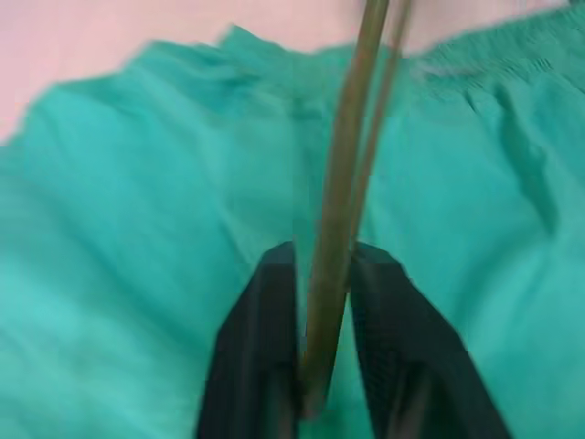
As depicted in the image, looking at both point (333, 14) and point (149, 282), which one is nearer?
point (149, 282)

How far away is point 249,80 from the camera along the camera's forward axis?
22.7 cm

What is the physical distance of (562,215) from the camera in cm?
15.5

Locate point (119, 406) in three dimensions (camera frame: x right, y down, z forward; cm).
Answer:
(-7.1, 7.6, 14.7)

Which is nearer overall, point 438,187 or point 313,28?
point 438,187

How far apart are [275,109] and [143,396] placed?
14.9 cm

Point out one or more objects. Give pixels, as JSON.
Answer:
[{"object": "wire", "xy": [344, 182]}]

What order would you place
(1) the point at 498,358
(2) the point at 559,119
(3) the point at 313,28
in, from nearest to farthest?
(1) the point at 498,358 < (2) the point at 559,119 < (3) the point at 313,28

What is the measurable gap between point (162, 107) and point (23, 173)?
0.312 feet

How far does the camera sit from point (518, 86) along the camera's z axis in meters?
0.189

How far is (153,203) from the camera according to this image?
0.196 meters

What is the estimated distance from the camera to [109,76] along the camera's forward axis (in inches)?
9.68

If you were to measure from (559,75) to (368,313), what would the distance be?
0.201 metres

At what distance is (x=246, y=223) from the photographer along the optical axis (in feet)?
0.565

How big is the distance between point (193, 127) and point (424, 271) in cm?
14.2

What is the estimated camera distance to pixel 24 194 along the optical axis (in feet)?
0.686

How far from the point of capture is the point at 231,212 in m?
0.174

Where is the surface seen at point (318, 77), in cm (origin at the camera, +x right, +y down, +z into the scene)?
(1.6, -9.0, 22.5)
